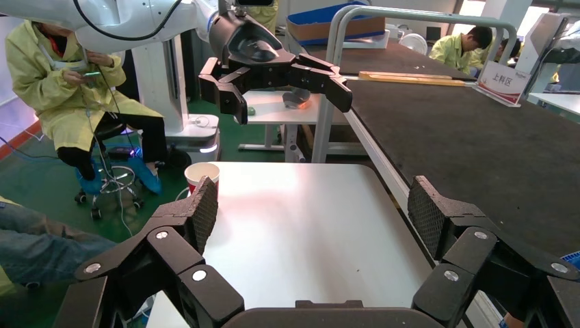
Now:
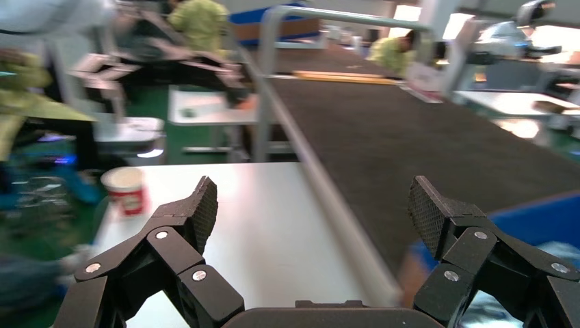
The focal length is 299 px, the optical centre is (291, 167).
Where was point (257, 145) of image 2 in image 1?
[315, 145]
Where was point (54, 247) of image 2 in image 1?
[124, 229]
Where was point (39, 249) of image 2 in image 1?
[113, 231]
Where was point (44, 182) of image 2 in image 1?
[120, 171]
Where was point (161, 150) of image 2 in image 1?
[216, 146]
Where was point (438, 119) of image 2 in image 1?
[521, 125]
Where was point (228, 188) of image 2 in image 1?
[292, 187]
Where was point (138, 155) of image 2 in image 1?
[198, 150]
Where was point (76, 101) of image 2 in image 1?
[150, 98]
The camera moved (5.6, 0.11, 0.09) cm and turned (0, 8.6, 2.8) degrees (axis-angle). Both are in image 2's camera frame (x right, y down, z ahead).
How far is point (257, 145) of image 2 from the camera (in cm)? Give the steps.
Same point in image 1: (315, 145)
Lens distortion: small
With the camera's turn undone = (315, 145) rotated by (0, -8.6, -2.8) degrees = (269, 145)
Shift in x = 269 - 257 = 12 px
Pixels from centre = 269 - 291 = -22 px
Depth = (focal length · move right - pixels from centre · move ahead) / shift = (299 · 5.6 - (-22) · 0.09) / 12 = (1674.4 - (-1.98)) / 12 = 1676.38 / 12 = 139.7 cm
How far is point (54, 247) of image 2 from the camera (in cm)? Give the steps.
Same point in image 1: (124, 229)
Lens distortion: small
With the camera's turn undone = (124, 229) rotated by (0, -8.6, -2.8) degrees = (63, 246)
Shift in x = 63 - 54 = 9 px, too small to triangulate
Depth by eye ≈ 156.2 cm
